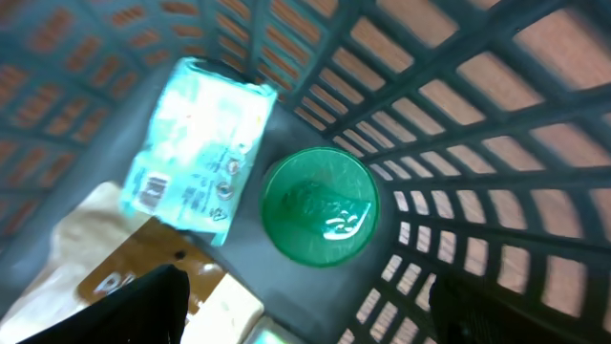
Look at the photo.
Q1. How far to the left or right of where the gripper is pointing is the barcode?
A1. 10.6 cm to the left

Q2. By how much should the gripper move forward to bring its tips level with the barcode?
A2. 11.3 cm

